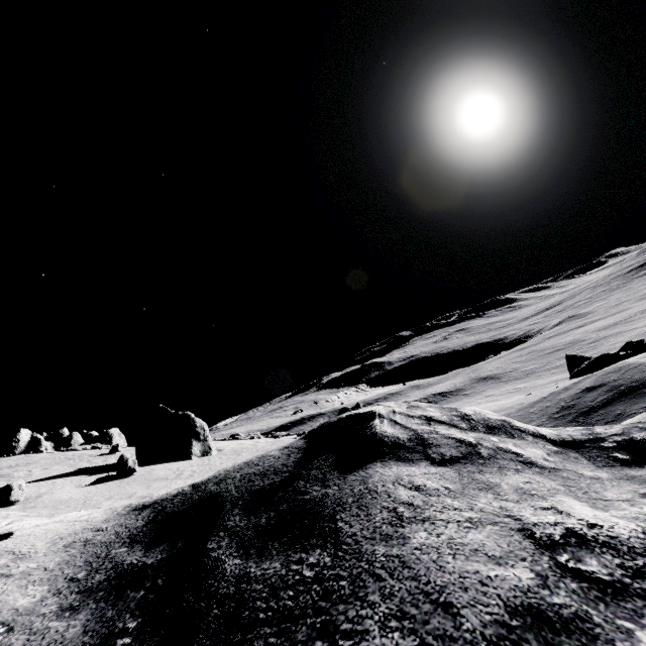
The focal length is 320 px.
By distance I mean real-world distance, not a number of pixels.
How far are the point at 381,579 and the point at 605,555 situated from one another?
5.59 ft

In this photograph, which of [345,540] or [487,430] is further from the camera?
[487,430]

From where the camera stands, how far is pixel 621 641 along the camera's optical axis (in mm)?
1874

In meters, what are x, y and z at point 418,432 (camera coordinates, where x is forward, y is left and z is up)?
(4.77, -1.41, -1.62)

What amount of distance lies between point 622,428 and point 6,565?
8781 mm

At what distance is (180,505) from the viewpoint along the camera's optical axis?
4.88m

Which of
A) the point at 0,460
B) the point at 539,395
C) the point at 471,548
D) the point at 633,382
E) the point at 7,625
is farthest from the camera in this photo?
the point at 0,460

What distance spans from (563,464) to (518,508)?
5.14 ft

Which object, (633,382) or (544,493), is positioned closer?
(544,493)

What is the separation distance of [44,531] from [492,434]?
7.03 m

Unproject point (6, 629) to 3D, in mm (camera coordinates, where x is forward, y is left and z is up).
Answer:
(3180, 3115, -3016)

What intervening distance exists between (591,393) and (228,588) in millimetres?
8922

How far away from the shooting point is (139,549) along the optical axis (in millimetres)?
4137

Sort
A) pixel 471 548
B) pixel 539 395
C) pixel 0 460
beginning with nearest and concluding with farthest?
pixel 471 548 < pixel 539 395 < pixel 0 460

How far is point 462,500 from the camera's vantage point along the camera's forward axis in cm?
328

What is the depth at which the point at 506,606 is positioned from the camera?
2.14m

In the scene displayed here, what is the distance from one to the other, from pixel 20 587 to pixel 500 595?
16.7 ft

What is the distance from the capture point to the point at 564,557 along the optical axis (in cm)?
247

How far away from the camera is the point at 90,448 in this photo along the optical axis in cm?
2731

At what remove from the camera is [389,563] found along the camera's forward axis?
8.45 feet

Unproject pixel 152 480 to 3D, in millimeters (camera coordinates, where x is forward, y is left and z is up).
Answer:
(10719, 5644, -5242)

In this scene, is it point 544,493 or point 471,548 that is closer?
point 471,548

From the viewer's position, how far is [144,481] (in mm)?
10695
